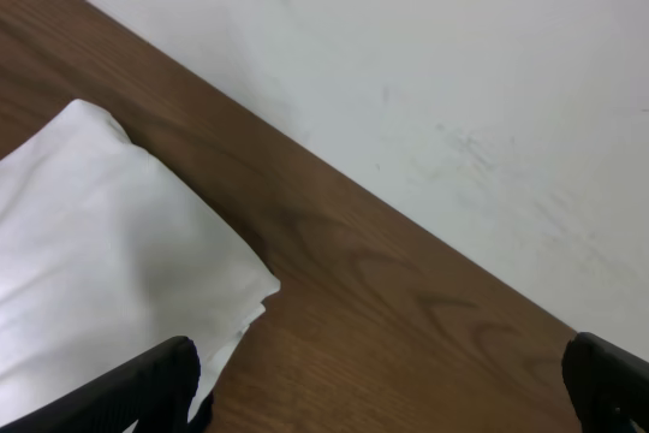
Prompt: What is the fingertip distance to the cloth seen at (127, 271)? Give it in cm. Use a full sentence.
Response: The cloth lies roughly 21.8 centimeters from the fingertips.

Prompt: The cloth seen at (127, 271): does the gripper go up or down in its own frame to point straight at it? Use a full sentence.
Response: You'd move down.

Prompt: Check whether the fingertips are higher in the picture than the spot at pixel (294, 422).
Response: Yes.

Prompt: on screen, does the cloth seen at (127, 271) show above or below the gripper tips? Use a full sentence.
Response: The cloth seen at (127, 271) appears above the gripper tips in the photo.

